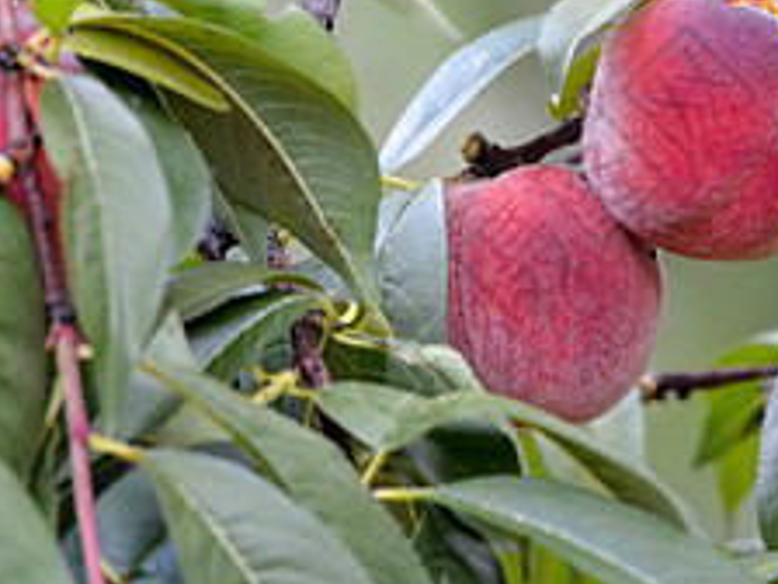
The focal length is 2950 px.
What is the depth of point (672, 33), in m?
0.81
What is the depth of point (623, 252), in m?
0.85
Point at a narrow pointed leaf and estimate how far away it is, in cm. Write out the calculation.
Location: (435, 411)
Opposite edges: (321, 391), (689, 509)
Apparent span = sqrt((689 - 321)^2 + (509 - 391)^2) = 386 px
True span: about 8.5 cm
Distance = focal length * true span / apparent span = 2950 * 8.5 / 386 = 65.0 cm
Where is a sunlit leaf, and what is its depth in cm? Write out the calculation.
Location: (109, 224)
Opposite edges: (88, 78), (116, 415)
Apparent span = sqrt((116 - 88)^2 + (415 - 78)^2) = 338 px
True span: about 6.7 cm
Distance = focal length * true span / apparent span = 2950 * 6.7 / 338 = 58.5 cm
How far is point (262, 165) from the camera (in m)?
0.68
